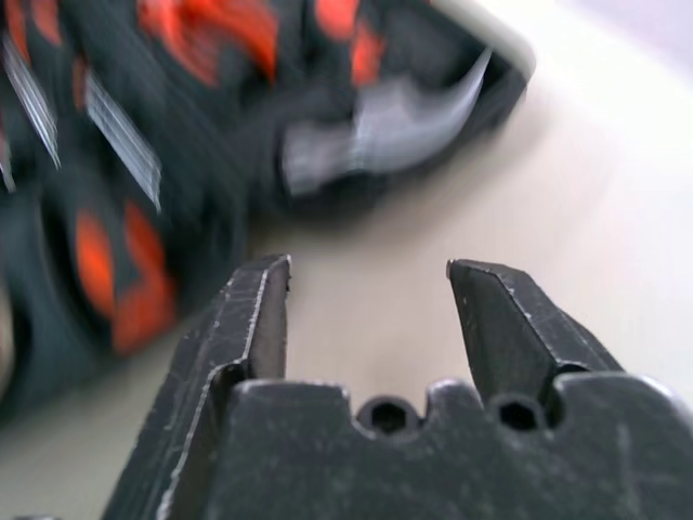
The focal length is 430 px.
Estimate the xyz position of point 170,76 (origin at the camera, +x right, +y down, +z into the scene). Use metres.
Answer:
(-0.084, -0.089, 0.210)

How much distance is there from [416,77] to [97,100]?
15.4 cm

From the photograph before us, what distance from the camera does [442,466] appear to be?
49mm

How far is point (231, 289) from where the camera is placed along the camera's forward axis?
2.97 inches

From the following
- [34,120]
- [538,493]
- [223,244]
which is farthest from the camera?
[34,120]

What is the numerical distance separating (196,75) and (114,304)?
0.121m

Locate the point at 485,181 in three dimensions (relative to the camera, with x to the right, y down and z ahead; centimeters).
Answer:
(6.6, -3.5, 19.7)

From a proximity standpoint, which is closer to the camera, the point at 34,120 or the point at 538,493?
the point at 538,493

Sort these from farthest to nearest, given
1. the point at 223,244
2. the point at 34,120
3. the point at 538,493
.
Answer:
1. the point at 34,120
2. the point at 223,244
3. the point at 538,493

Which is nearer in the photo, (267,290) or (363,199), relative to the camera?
(267,290)

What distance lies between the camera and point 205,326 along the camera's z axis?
0.067 meters

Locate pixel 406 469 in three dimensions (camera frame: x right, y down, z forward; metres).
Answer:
(0.007, 0.024, 0.049)

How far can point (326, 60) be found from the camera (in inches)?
8.33

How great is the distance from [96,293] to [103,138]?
8.3 centimetres

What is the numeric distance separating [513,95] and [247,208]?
0.435ft

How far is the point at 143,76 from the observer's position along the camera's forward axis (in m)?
0.211

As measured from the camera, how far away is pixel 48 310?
14.6 cm

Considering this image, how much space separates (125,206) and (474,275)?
0.464ft

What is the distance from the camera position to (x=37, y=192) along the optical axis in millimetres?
176

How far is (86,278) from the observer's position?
0.151 m

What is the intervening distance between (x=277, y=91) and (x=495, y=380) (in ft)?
0.552

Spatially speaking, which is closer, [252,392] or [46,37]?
[252,392]

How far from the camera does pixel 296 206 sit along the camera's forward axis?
179 millimetres
